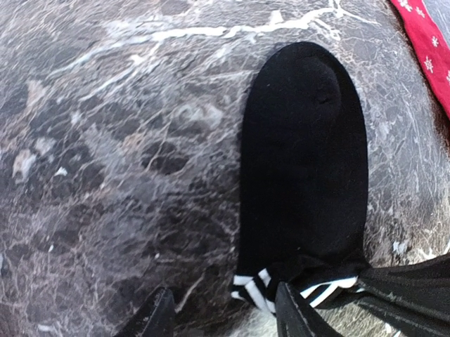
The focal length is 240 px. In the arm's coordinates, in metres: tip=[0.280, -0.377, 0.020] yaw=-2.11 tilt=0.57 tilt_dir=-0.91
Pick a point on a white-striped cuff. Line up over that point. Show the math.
White-striped cuff: at (325, 291)
Spot straight below the gripper: (220, 289)
Offset right in the picture ≈ 0.048 m
Offset up in the picture ≈ -0.004 m
Picture right, in the arm's axes = (cos(yaw), sin(yaw)) = (cos(-2.11), sin(-2.11)) = (-0.513, -0.858)
Picture up, in the arm's axes = (-sin(yaw), cos(yaw)) = (0.858, -0.513)
Move = offset right * picture right + offset up * picture up = 0.048 * (-0.513, -0.858) + (-0.004) * (0.858, -0.513) = (-0.028, -0.039) m
Target = tip + move = (0.280, -0.377) + (-0.028, -0.039) = (0.252, -0.416) m
Distance to move = sqrt((-0.028)^2 + (-0.039)^2) = 0.048 m
Lined up to begin with (within 0.02 m)? 0.048 >= 0.02, so no
